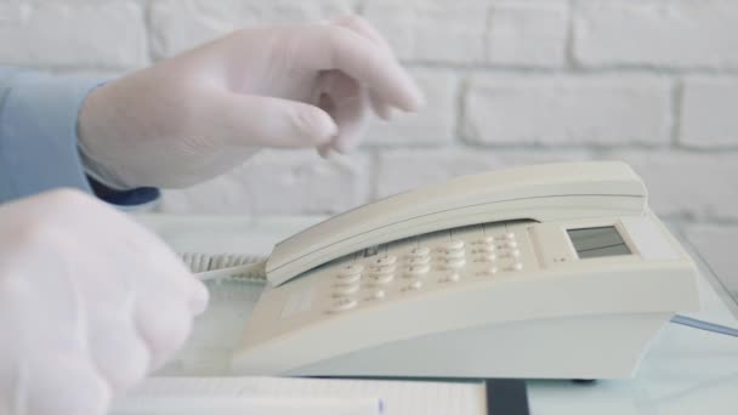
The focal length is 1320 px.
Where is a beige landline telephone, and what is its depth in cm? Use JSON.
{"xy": [477, 282], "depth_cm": 62.2}
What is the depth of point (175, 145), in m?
0.77
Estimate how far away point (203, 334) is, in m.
0.69
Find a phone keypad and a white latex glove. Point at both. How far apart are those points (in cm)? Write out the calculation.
Phone keypad: at (429, 265), depth ≈ 65.3 cm
White latex glove: at (242, 103), depth ≈ 71.5 cm
Offset in the image plane ≈ 13.0 cm
Depth offset = 71.5 − 65.3 = 6.2 cm
Distance = √(offset in the image plane² + depth offset²) = √(13.0² + 6.2²) = 14.4 cm
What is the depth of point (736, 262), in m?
1.02
